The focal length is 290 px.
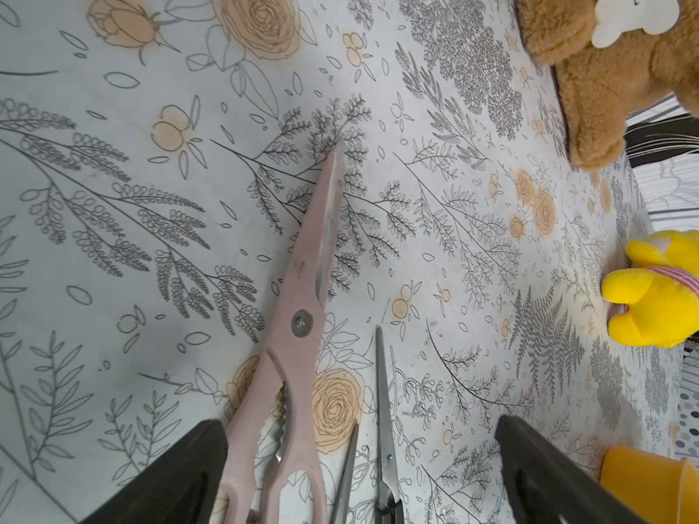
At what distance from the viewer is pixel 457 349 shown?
0.676 feet

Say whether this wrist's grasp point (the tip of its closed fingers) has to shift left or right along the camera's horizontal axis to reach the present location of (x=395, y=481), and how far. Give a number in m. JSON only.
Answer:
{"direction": "right", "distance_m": 0.025}

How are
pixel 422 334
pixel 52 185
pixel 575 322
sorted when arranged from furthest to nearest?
pixel 575 322
pixel 422 334
pixel 52 185

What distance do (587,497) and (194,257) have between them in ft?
0.442

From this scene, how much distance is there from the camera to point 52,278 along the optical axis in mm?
97

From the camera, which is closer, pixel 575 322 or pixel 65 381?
pixel 65 381

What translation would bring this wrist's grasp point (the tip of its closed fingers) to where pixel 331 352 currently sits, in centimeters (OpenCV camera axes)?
(-1.1, -0.7, 5.8)

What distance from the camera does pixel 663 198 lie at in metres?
0.465

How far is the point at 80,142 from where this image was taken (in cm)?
10.2

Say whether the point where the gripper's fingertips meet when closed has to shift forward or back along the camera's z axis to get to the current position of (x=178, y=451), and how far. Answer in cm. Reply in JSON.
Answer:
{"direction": "back", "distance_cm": 1.7}

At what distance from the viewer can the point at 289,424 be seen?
0.132 meters

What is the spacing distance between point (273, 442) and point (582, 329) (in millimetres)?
346

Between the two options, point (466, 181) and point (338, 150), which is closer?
point (338, 150)

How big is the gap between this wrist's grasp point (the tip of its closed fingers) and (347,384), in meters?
0.063

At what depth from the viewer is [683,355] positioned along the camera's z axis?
63.5cm

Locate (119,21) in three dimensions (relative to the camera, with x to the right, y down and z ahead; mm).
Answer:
(-83, -81, 108)

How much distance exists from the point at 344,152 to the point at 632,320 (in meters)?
0.407

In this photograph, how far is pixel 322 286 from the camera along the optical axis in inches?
5.67

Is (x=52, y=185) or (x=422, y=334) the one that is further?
(x=422, y=334)

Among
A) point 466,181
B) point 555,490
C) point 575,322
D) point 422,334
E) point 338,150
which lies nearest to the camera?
point 555,490

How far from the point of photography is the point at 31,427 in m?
0.093

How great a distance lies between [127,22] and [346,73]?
9.6cm

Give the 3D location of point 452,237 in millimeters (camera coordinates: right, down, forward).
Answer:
(73, -16, 206)

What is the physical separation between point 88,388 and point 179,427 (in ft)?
0.109

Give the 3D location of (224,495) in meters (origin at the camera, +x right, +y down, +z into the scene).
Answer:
(-0.052, 0.092, 0.124)

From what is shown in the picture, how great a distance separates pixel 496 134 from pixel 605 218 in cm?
24.7

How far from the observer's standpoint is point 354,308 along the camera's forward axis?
16.1 centimetres
